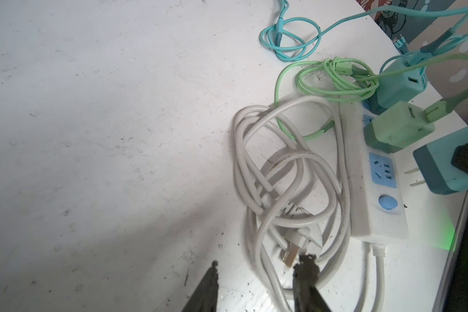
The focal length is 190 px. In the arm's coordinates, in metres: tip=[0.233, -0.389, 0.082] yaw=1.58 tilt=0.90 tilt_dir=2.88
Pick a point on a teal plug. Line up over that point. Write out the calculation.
Teal plug: at (448, 164)
Where the gripper would land: (225, 265)
Error right in the image ≈ 0.167 m
Error up in the image ≈ 0.069 m
Image right, in the arm's axes = (cos(yaw), sin(yaw)) = (cos(1.58), sin(1.58)) = (-0.009, 1.000)
Image up, in the arm's axes = (-sin(yaw), cos(yaw)) = (-1.000, -0.009)
Move = error right * image right + error up * image up = 0.167 * (-0.009, 1.000) + 0.069 * (-1.000, -0.009) = (-0.071, 0.166) m
New position = tip + move = (0.233, -0.389) + (-0.071, 0.166) = (0.162, -0.223) m
Length of the move = sqrt((-0.071)^2 + 0.166^2) = 0.181 m
Lined up before moving (within 0.02 m)? 0.181 >= 0.02, so no
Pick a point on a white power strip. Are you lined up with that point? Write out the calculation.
White power strip: at (362, 211)
Where the gripper would land: (225, 265)
Error right in the image ≈ 0.133 m
Error up in the image ≈ 0.043 m
Image right, in the arm's axes = (cos(yaw), sin(yaw)) = (cos(1.58), sin(1.58)) = (-0.009, 1.000)
Image up, in the arm's axes = (-sin(yaw), cos(yaw)) = (-1.000, -0.009)
Move = error right * image right + error up * image up = 0.133 * (-0.009, 1.000) + 0.043 * (-1.000, -0.009) = (-0.044, 0.133) m
New position = tip + move = (0.233, -0.389) + (-0.044, 0.133) = (0.189, -0.256) m
Length of the move = sqrt((-0.044)^2 + 0.133^2) = 0.140 m
Lined up (within 0.02 m)? 0.140 >= 0.02, so no
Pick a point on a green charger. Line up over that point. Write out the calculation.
Green charger: at (398, 126)
Where the gripper would land: (225, 265)
Error right in the image ≈ 0.149 m
Error up in the image ≈ 0.112 m
Image right, in the arm's axes = (cos(yaw), sin(yaw)) = (cos(1.58), sin(1.58)) = (-0.009, 1.000)
Image up, in the arm's axes = (-sin(yaw), cos(yaw)) = (-1.000, -0.009)
Move = error right * image right + error up * image up = 0.149 * (-0.009, 1.000) + 0.112 * (-1.000, -0.009) = (-0.113, 0.148) m
New position = tip + move = (0.233, -0.389) + (-0.113, 0.148) = (0.120, -0.241) m
Length of the move = sqrt((-0.113)^2 + 0.148^2) = 0.186 m
Lined up before moving (within 0.02 m)? 0.186 >= 0.02, so no
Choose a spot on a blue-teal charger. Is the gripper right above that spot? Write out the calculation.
Blue-teal charger: at (400, 84)
Where the gripper would land: (225, 265)
Error right in the image ≈ 0.161 m
Error up in the image ≈ 0.158 m
Image right, in the arm's axes = (cos(yaw), sin(yaw)) = (cos(1.58), sin(1.58)) = (-0.009, 1.000)
Image up, in the arm's axes = (-sin(yaw), cos(yaw)) = (-1.000, -0.009)
Move = error right * image right + error up * image up = 0.161 * (-0.009, 1.000) + 0.158 * (-1.000, -0.009) = (-0.159, 0.160) m
New position = tip + move = (0.233, -0.389) + (-0.159, 0.160) = (0.074, -0.229) m
Length of the move = sqrt((-0.159)^2 + 0.160^2) = 0.226 m
Lined up (within 0.02 m)? 0.226 >= 0.02, so no
